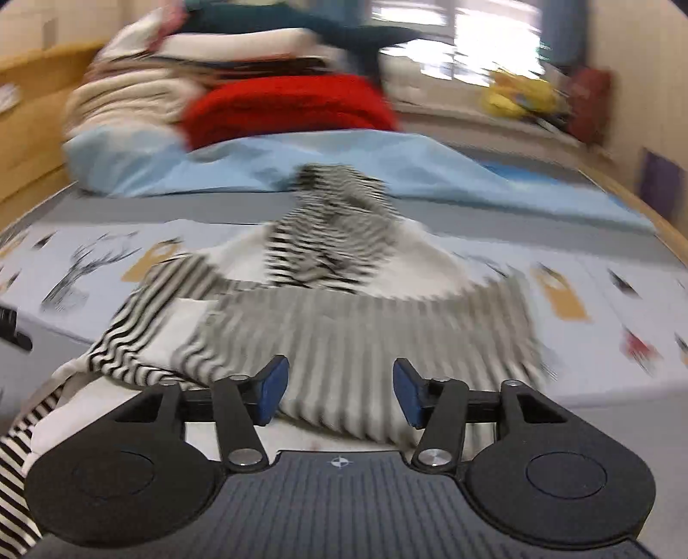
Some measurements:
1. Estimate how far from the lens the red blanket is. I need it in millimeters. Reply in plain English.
Somewhere near 693 millimeters.
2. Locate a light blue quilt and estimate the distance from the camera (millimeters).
x=276, y=159, 715 millimeters
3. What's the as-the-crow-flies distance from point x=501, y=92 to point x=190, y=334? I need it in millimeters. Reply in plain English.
1453 millimeters
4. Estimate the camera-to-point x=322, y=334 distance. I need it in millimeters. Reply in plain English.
It's roughly 318 millimeters from the lens.
